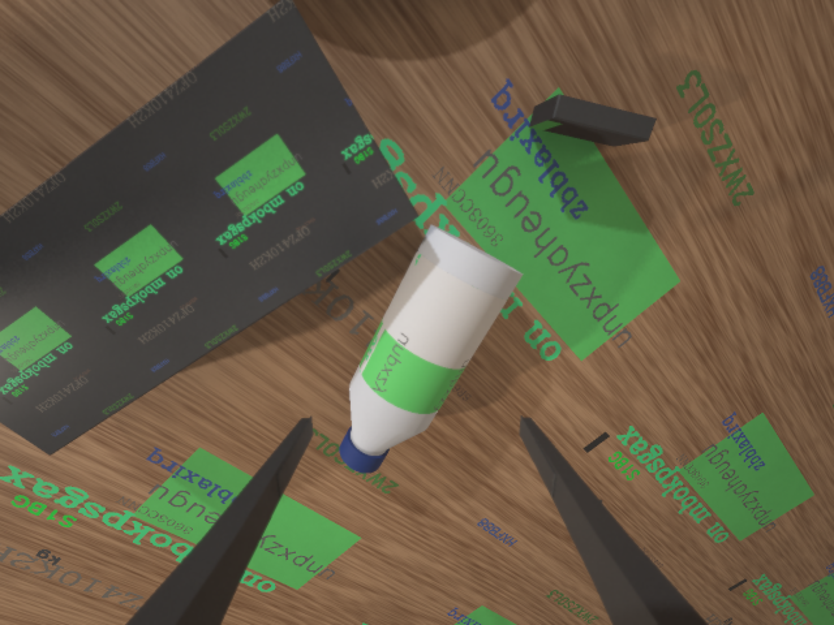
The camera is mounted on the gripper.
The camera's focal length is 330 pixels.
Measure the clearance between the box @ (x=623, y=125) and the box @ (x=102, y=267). approx. 3.1 inches
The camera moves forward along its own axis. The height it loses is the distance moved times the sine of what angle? approx. 68 degrees
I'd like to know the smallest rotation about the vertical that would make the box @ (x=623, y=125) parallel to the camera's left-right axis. approx. 10 degrees
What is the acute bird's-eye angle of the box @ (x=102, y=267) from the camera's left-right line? approx. 31 degrees
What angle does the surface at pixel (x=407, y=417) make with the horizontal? approx. 7 degrees
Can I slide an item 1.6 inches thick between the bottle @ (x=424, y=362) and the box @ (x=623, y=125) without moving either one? yes
